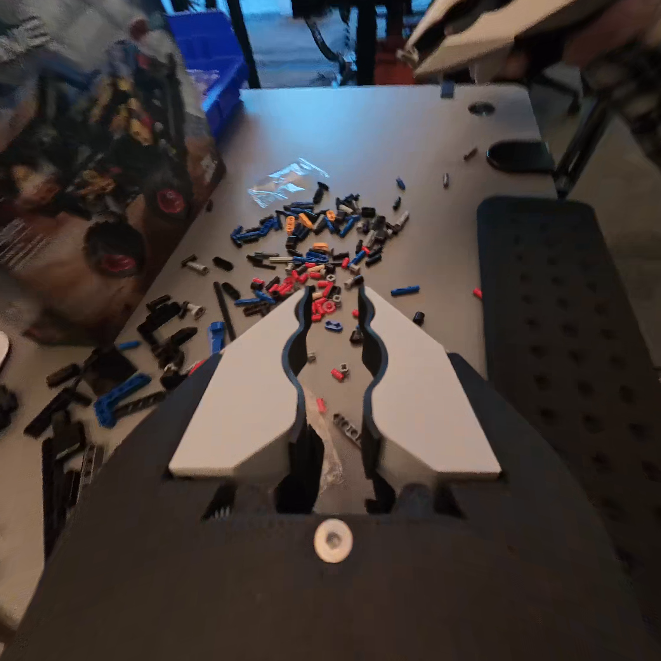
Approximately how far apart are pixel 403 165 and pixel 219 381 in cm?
37.1

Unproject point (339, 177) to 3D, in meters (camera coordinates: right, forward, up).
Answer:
(0.010, 0.368, 0.184)

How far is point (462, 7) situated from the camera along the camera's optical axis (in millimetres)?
208

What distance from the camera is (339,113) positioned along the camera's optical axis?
17.68 inches

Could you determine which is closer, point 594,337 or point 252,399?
point 252,399

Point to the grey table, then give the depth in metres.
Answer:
(366,132), 0.415 metres

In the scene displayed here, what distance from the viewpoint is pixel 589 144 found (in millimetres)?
361

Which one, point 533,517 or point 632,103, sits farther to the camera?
point 632,103

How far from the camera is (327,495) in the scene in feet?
0.640

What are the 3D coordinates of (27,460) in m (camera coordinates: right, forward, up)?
(-0.214, 0.227, -0.091)

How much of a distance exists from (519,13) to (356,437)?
11.58 inches

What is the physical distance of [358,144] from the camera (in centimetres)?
40.1

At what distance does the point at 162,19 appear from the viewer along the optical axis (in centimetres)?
27.1

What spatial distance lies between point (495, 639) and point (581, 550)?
0.023m

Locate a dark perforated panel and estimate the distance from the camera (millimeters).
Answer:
[548,354], 206 millimeters

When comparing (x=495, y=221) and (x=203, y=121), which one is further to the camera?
(x=203, y=121)

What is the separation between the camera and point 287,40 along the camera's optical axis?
2.671 m

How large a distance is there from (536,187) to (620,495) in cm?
29.5

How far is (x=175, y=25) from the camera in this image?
0.448 meters
